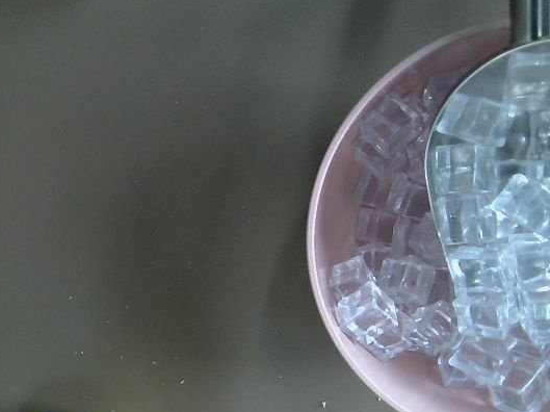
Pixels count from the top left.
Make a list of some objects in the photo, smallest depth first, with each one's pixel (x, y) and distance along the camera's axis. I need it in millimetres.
clear ice cube: [527, 86]; 225 mm
clear ice cube: [524, 201]; 230 mm
clear ice cube: [481, 121]; 230 mm
clear ice cube: [459, 168]; 235 mm
clear ice cube: [467, 219]; 238 mm
clear ice cube: [482, 360]; 252 mm
clear ice cube: [368, 315]; 257 mm
clear ice cube: [393, 124]; 257 mm
clear ice cube: [433, 329]; 269 mm
clear ice cube: [408, 280]; 271 mm
clear ice cube: [348, 276]; 276 mm
clear ice cube: [409, 198]; 282 mm
clear ice cube: [373, 225]; 301 mm

